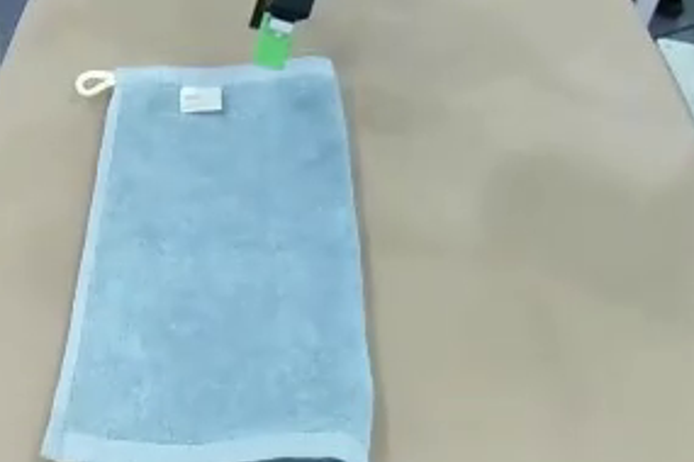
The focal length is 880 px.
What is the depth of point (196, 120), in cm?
65.0
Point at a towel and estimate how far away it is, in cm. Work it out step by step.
Pixel: (217, 375)
Edges: (81, 277), (361, 277)
Size in the image = 361 - 81 = 280 px
True size ~ 17.7 cm
Distance = focal length * true size / size in the image = 880 * 17.7 / 280 = 55.6 cm
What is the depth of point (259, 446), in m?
0.476
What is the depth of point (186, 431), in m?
0.484
